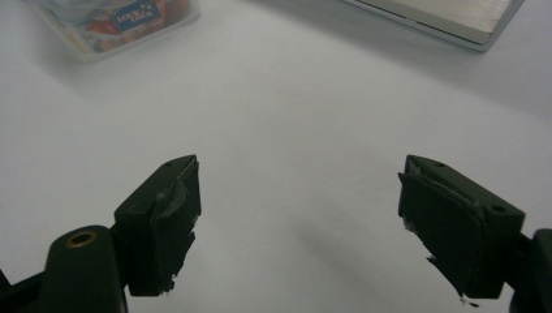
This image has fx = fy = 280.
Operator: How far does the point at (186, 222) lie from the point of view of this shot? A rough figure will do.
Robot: 0.09 m
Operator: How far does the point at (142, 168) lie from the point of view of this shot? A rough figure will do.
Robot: 0.19 m
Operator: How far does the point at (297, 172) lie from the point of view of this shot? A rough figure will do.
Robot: 0.17 m
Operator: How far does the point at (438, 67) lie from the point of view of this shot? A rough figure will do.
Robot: 0.21 m
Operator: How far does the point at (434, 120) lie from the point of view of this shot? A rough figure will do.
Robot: 0.19 m
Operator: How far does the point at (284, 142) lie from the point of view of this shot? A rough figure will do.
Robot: 0.19 m
